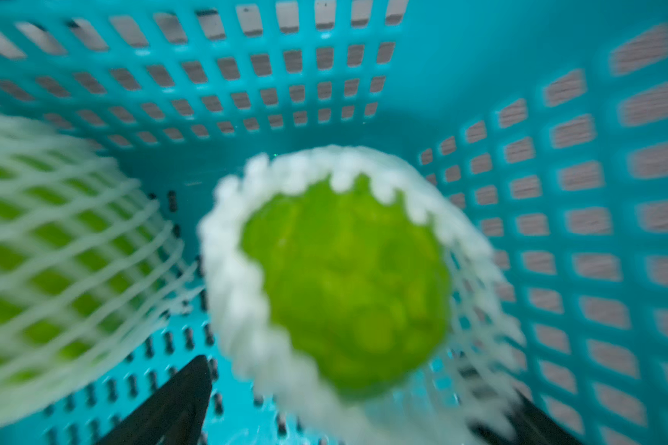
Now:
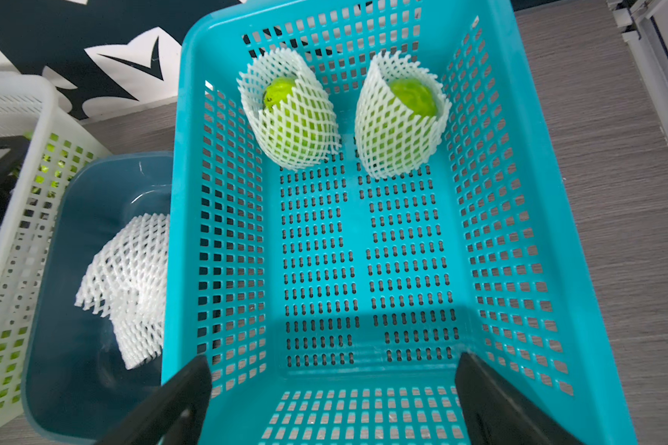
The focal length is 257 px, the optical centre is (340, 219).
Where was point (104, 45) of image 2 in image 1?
out of view
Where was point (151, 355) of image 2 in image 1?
out of view
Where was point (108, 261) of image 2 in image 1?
out of view
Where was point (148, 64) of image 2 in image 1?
out of view
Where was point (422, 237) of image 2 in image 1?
out of view
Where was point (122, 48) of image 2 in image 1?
out of view
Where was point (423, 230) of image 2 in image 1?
out of view
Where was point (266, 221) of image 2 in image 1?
out of view
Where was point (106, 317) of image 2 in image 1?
out of view
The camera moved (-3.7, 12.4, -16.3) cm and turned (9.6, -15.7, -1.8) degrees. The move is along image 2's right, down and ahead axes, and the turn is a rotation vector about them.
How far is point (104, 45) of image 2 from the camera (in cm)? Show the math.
Same point in image 1: out of view, so can't triangulate
Depth by eye ≈ 30.3 cm
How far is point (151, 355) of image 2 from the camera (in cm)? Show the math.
Same point in image 1: out of view, so can't triangulate
Depth by eye ≈ 26.0 cm
